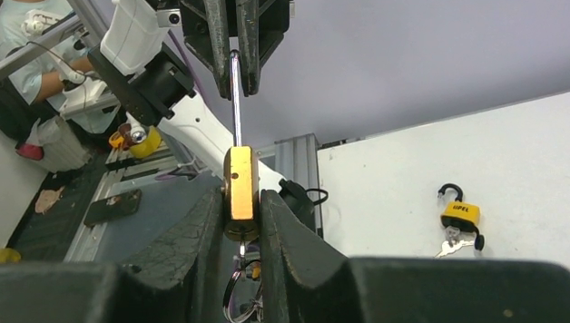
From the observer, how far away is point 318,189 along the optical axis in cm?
74.0

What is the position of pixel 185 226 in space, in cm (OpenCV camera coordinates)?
(-2.6, 1.7, 10.0)

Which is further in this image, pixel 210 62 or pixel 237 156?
pixel 210 62

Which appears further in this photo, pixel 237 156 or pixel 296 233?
pixel 237 156

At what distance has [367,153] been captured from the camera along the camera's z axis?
2.621 feet

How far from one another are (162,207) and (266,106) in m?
0.325

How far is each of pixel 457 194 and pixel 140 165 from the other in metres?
0.750

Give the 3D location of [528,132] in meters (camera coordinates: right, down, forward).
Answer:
(0.418, -0.050, 0.712)

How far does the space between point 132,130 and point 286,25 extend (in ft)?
2.898

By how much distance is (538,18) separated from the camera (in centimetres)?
69.9

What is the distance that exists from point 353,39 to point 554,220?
41.9 cm

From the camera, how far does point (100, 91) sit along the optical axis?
1366 mm

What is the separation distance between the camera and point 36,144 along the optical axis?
2355 millimetres

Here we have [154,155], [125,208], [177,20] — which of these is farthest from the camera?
[154,155]

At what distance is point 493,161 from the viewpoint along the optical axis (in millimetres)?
693

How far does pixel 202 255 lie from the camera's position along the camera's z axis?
8.2 cm

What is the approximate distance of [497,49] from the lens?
29.13 inches

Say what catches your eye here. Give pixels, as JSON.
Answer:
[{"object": "long silver shackle", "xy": [234, 99]}]
